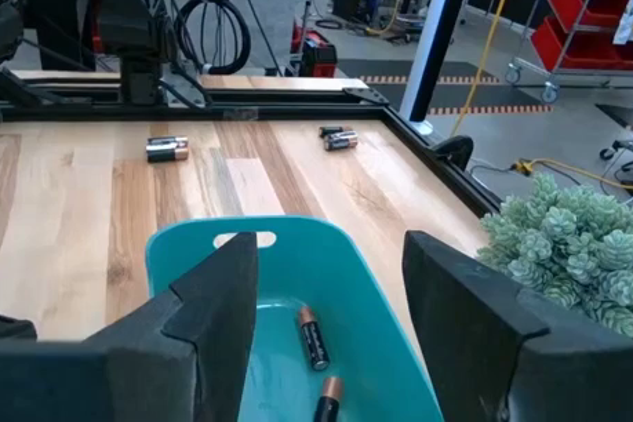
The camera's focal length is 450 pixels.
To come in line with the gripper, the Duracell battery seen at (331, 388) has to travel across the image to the left.
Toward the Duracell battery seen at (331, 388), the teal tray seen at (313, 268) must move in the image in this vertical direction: down.
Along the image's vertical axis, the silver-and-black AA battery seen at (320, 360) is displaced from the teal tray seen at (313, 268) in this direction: down.
